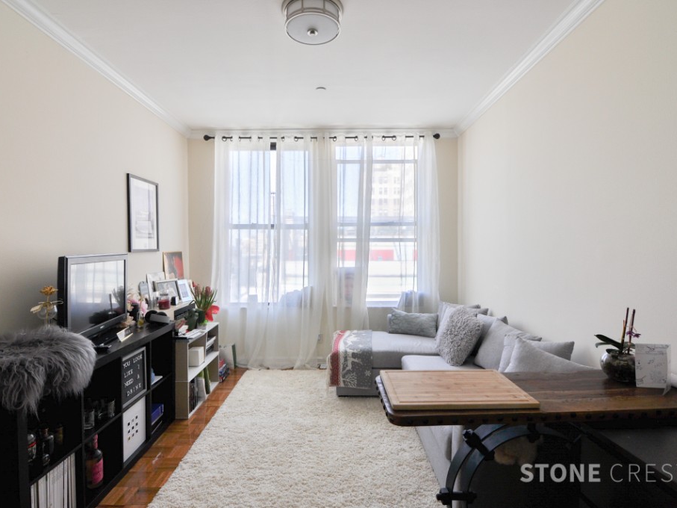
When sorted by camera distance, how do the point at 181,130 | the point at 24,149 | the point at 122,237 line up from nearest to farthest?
the point at 24,149 < the point at 122,237 < the point at 181,130

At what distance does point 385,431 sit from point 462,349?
0.89 m

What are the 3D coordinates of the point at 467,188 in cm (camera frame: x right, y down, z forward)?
(145, -73, 402)

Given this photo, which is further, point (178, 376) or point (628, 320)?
point (178, 376)

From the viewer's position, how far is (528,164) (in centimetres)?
271

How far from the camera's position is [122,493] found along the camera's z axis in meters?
2.08

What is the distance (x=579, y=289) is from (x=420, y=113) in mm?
2386

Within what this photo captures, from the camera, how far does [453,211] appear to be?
427 cm

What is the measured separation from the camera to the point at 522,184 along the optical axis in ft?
9.18

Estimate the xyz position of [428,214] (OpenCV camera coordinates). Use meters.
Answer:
(1.04, -0.46, 4.17)

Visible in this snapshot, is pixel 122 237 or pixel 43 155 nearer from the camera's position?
pixel 43 155

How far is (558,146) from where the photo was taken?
91.3 inches

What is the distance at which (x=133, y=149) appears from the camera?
10.2 ft

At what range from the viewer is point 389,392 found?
1.22 metres

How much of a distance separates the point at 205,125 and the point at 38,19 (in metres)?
2.09

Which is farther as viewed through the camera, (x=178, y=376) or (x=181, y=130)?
(x=181, y=130)

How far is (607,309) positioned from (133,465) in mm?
3012

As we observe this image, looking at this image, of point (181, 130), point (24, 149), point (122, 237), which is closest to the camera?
point (24, 149)

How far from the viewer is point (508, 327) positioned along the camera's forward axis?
278 centimetres

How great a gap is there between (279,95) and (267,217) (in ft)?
4.59

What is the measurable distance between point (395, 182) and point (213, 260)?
2.33 meters

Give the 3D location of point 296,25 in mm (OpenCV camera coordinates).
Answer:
(-243, -1324, 2073)

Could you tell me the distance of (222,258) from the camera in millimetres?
4204
